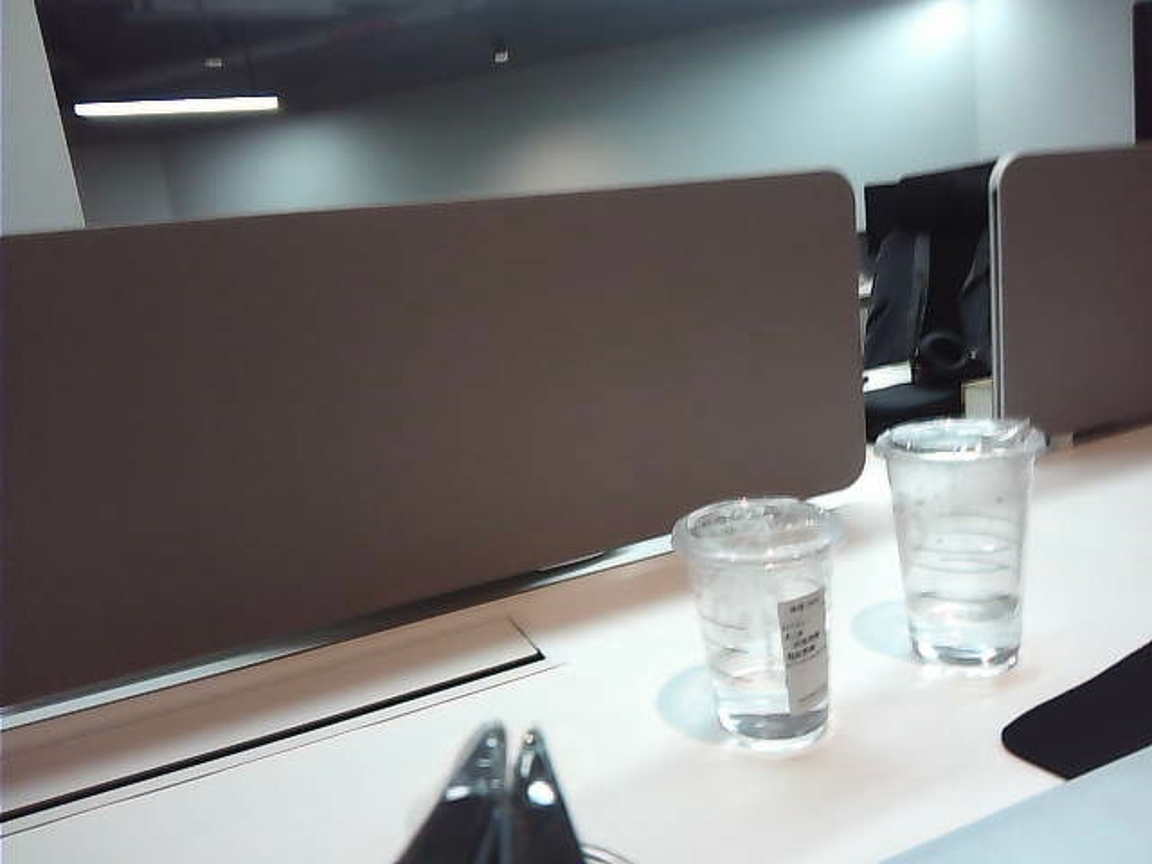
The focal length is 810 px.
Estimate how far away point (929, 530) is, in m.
0.511
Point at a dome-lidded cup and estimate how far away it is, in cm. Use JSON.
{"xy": [764, 620], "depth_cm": 45.1}
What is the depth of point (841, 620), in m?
0.630
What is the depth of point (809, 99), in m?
4.192
